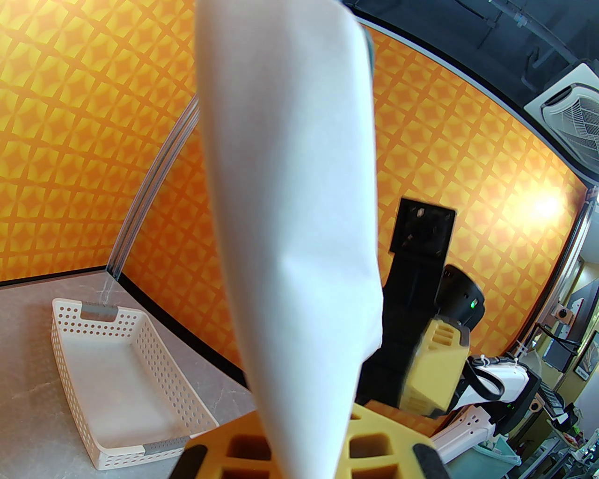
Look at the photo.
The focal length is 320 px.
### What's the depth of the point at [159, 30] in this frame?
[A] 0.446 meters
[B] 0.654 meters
A

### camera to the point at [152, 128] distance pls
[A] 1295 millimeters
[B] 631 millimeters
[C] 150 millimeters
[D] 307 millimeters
B

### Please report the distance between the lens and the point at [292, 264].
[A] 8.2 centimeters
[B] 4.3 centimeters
B

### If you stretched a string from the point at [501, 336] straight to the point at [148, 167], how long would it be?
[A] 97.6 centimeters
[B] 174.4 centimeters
A

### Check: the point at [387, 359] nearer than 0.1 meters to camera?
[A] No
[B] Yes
A

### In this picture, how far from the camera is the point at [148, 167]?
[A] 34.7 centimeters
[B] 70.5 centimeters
B

